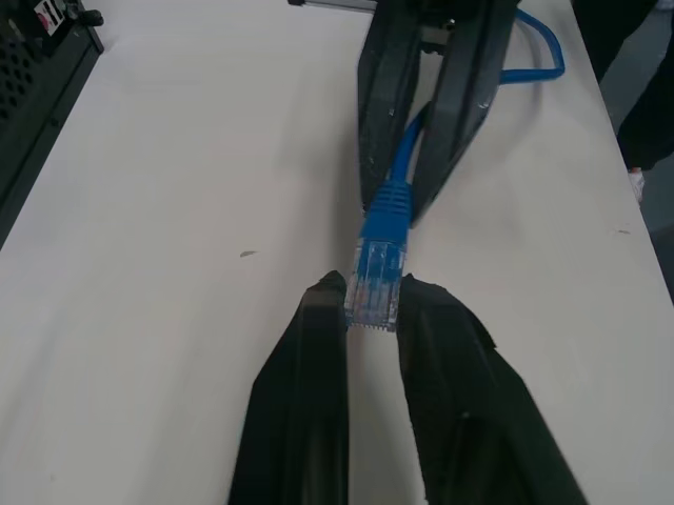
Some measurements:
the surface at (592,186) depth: 197 mm
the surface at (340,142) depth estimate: 212 mm
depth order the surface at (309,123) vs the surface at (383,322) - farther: the surface at (309,123)
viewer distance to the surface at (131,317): 161 mm
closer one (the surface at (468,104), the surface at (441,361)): the surface at (441,361)
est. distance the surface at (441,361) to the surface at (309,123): 181 mm
